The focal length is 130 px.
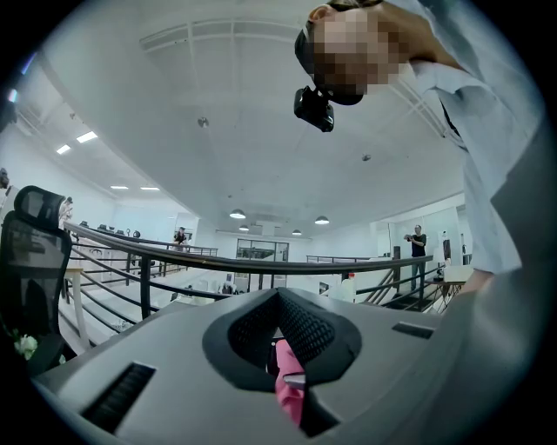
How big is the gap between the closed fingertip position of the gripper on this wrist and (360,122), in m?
3.27

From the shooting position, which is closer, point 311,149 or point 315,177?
point 311,149

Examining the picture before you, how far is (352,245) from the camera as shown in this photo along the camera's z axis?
5.12 m

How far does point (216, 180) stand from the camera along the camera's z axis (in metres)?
4.41

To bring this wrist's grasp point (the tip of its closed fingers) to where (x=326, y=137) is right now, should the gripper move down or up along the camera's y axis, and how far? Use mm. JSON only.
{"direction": "up", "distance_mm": 2005}

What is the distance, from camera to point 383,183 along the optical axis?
361.1cm

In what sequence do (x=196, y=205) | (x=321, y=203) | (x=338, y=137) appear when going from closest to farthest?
(x=338, y=137) → (x=196, y=205) → (x=321, y=203)

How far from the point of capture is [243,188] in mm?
4949

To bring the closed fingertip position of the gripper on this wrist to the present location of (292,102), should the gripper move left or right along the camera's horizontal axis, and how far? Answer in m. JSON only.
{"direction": "right", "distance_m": 0.242}

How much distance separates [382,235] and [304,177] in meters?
4.12

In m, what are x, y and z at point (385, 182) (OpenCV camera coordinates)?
(3.495, -1.364, 3.536)

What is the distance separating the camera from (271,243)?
288.50 inches

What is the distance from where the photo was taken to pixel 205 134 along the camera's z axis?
2.53m

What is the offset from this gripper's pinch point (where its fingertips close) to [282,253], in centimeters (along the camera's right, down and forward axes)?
(18.5, 163.5, 712.2)

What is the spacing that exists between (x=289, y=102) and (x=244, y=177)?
2.88 m

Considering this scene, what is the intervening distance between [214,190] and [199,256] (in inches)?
194.36

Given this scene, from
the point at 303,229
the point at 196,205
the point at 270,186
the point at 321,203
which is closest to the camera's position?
the point at 196,205

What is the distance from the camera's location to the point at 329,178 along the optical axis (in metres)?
4.06

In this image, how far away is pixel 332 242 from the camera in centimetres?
623.7

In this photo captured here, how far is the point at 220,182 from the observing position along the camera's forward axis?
453.7 cm

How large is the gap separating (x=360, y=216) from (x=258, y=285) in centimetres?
732.1

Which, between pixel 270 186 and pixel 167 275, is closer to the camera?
pixel 167 275

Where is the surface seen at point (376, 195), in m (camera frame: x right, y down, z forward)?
(3.419, -0.994, 3.948)

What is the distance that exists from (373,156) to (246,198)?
4.96 meters

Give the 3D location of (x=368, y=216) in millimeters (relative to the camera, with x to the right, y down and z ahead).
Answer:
(3059, -222, 3984)

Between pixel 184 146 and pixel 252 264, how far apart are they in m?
3.32

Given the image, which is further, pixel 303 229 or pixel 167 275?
pixel 303 229
